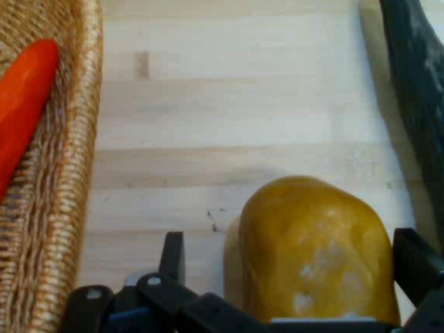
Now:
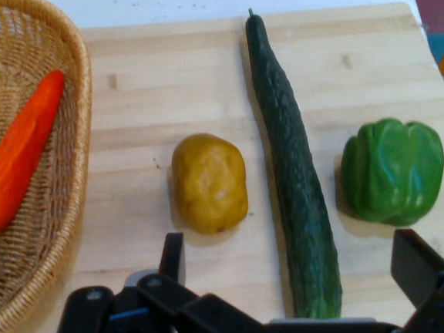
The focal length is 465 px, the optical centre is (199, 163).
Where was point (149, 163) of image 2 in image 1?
[200, 221]
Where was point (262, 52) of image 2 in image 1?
[415, 27]
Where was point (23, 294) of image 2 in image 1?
out of view
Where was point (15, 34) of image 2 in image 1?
out of view
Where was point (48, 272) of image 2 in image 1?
out of view
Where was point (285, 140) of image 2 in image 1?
out of view
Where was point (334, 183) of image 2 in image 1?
out of view
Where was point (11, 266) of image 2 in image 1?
out of view
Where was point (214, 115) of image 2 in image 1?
[318, 135]
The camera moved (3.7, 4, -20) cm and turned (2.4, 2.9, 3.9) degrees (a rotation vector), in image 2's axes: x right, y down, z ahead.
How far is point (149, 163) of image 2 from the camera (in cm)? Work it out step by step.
Match in image 1: (200, 221)
Lens distortion: small
Without the rotation = (200, 221) rotated by (-2.4, -2.9, -3.9) degrees = (181, 242)
Disparity in y = 242 - 163 = 79 px
Pixels from centre = 242 - 163 = 79 px
Depth = (focal length · move down - pixels from centre · move ahead) / disparity = (465 · 4 - 79 · (-20)) / 79 = (1860 - (-1580)) / 79 = 3440 / 79 = 43.5 cm
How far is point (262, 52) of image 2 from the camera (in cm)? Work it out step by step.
Match in image 1: (415, 27)
Lens distortion: small
Without the rotation = (415, 27) rotated by (-2.4, -2.9, -3.9) degrees = (376, 37)
Disparity in x = 376 - 262 = 114 px
Pixels from centre = 376 - 199 = 177 px
Depth = (focal length · move right - pixels from centre · move ahead) / disparity = (465 · 3.7 - 177 · (-20)) / 114 = (1720.5 - (-3540)) / 114 = 5260.5 / 114 = 46.1 cm
